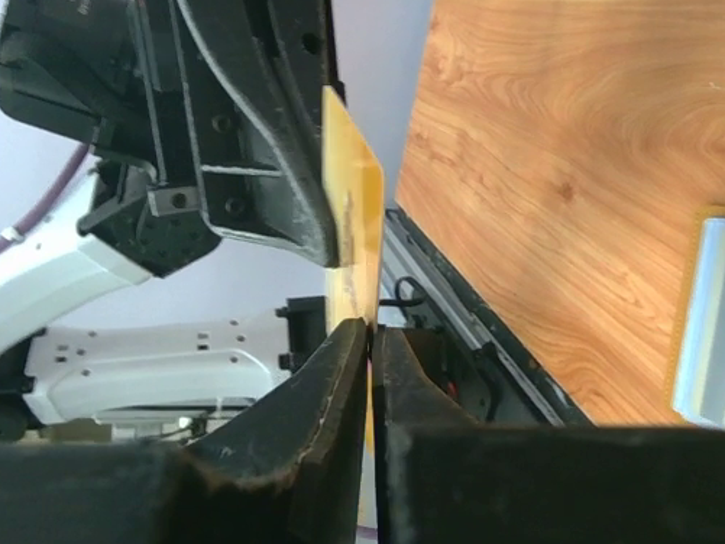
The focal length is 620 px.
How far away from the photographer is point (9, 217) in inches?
28.00

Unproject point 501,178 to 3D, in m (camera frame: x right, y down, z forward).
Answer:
(0.113, -0.075, 0.494)

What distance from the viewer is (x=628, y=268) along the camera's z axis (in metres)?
0.340

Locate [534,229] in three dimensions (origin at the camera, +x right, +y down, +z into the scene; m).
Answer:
(0.125, -0.031, 0.440)

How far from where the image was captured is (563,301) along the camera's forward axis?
0.400 meters

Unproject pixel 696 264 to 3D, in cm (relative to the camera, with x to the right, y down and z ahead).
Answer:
(16.3, -0.4, 29.3)

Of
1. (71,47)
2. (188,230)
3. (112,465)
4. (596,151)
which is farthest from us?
(596,151)

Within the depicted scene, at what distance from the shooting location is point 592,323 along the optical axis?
370mm

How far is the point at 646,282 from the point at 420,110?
1.353 feet

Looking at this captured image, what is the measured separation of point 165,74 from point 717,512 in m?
0.224

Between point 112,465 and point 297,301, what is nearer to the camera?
point 112,465

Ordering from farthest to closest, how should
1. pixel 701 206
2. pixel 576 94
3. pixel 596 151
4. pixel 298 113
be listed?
pixel 576 94, pixel 596 151, pixel 701 206, pixel 298 113

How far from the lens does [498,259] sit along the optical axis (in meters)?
0.489

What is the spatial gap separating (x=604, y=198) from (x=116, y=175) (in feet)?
0.935

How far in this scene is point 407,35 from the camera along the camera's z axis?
71.9cm

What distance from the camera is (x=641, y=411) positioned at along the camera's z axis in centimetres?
32.4

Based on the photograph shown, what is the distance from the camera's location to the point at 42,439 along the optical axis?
0.503m

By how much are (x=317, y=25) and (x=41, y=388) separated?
37.6cm

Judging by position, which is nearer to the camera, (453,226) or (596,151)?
(596,151)

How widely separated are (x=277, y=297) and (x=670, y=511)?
0.823m

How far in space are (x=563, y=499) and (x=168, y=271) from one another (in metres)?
0.358

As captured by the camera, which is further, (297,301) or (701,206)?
(297,301)

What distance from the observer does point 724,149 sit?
0.281 meters
